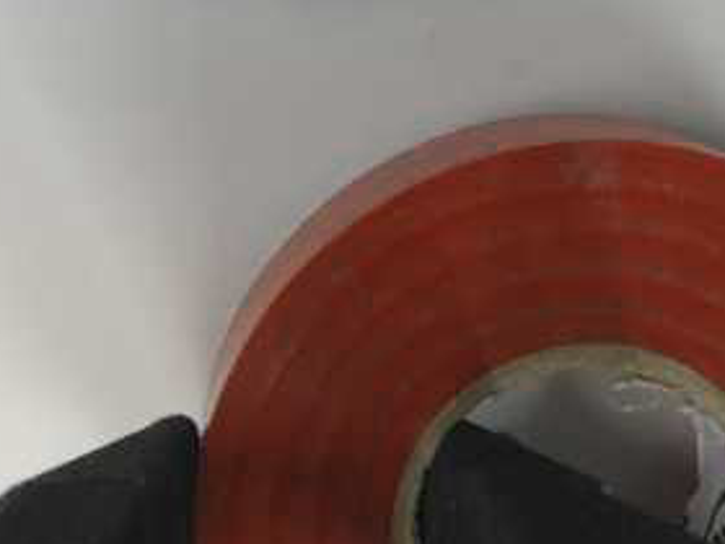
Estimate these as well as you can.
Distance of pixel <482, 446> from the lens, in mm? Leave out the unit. 141
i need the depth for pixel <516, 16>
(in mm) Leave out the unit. 178
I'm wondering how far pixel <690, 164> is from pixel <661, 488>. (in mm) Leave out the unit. 36
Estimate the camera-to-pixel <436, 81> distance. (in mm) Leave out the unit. 178
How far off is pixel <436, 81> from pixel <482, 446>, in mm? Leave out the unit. 51
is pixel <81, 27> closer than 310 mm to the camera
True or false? True.
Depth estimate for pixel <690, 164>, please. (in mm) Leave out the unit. 151
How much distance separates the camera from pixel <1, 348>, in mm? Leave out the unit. 179
